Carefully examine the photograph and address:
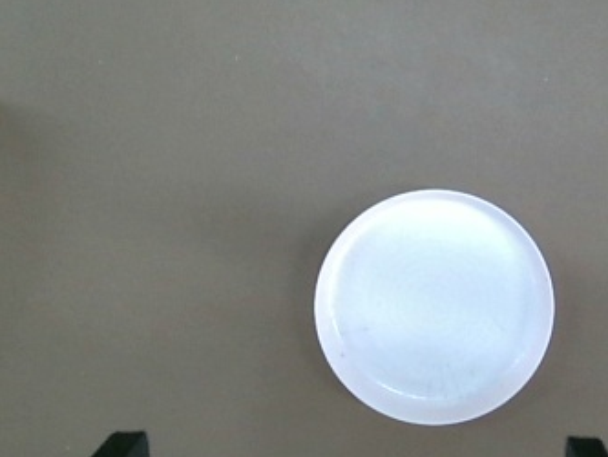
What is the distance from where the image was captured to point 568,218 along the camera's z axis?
20.86 inches

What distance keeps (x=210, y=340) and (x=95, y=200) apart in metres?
0.145

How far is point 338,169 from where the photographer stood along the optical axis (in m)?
0.556

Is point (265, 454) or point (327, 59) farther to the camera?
point (265, 454)

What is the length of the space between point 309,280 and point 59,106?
0.241 m

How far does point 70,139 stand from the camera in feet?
1.935

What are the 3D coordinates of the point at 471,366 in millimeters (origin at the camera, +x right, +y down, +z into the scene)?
(133, 109, 550)

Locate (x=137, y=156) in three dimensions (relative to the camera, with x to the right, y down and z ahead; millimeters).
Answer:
(-129, -58, 582)

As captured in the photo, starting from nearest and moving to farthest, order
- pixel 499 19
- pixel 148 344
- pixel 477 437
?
pixel 499 19 → pixel 477 437 → pixel 148 344

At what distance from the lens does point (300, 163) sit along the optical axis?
56.1 centimetres

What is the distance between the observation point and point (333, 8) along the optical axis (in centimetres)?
54.2

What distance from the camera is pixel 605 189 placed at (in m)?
0.522

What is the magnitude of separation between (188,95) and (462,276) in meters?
0.257

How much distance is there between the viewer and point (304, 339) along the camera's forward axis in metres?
0.577

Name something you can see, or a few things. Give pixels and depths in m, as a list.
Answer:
- empty pink plate (435,304): 0.548 m

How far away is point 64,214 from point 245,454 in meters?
0.242

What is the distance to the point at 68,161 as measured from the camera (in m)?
0.592

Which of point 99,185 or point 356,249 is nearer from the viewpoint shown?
point 356,249
